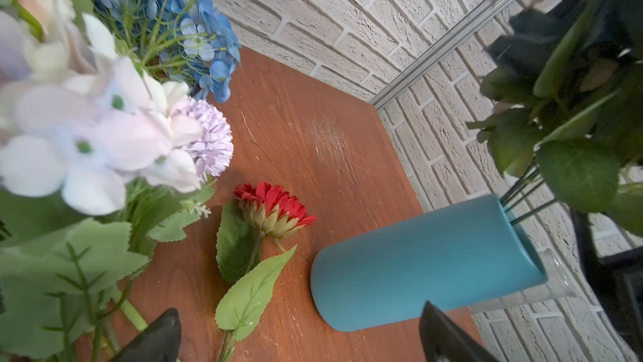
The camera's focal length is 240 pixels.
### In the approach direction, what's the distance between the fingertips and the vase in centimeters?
about 9.9 cm

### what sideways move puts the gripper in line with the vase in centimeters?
11.0 cm right

